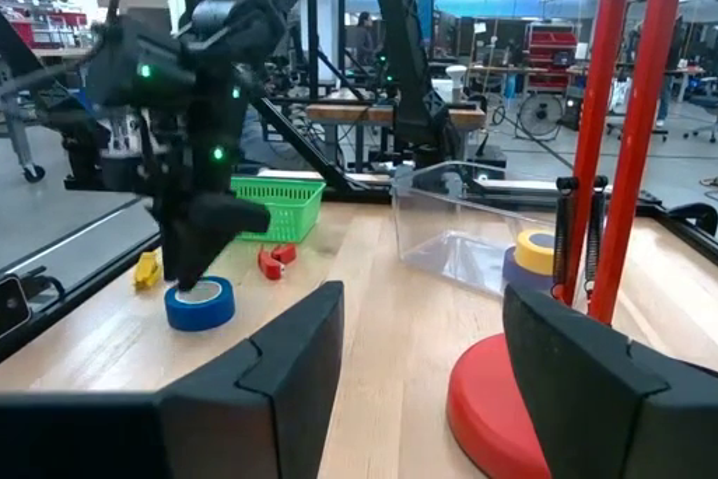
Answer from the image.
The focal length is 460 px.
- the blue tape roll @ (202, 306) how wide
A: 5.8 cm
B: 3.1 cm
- A
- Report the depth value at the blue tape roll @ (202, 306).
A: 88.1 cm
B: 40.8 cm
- B
